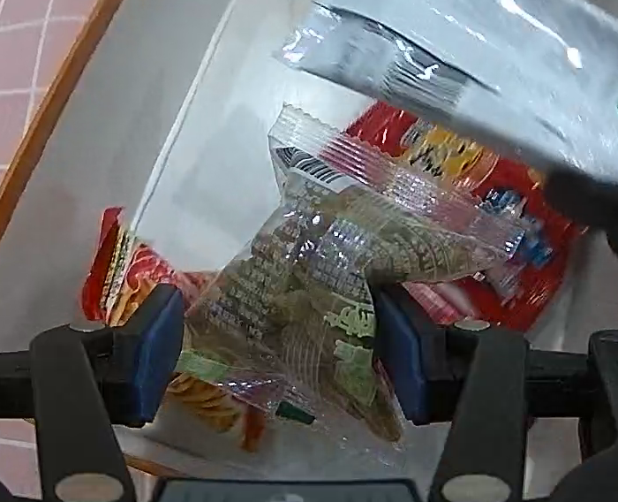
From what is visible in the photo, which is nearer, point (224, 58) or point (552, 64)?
point (552, 64)

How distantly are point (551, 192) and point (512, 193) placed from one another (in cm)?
12.4

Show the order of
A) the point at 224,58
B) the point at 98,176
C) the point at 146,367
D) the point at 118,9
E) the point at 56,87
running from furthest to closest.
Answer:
the point at 224,58 > the point at 98,176 > the point at 118,9 > the point at 56,87 > the point at 146,367

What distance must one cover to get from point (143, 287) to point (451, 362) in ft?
0.517

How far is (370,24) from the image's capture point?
0.563 ft

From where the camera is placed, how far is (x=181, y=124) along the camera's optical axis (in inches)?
12.83

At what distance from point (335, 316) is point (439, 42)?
7.9 cm

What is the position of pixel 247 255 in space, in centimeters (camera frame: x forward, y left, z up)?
(14.8, 1.4, -0.1)

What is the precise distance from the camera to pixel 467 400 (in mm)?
84

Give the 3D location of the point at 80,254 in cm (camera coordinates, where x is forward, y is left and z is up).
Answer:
(25.7, 9.2, -0.3)

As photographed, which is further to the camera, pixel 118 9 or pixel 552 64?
pixel 118 9

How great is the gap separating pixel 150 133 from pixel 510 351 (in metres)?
0.238

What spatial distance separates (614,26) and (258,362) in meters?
0.127

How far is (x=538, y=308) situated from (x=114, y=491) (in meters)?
0.246

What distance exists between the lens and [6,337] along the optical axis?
211mm

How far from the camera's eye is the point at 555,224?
0.281 metres

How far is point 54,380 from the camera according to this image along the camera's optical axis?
87mm

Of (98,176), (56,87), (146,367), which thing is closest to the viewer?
(146,367)

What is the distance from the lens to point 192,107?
329mm

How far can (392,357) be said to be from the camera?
0.416ft

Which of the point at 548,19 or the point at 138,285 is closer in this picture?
the point at 548,19

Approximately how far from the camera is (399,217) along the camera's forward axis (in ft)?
0.490

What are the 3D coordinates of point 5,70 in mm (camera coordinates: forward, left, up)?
(338, 174, 99)
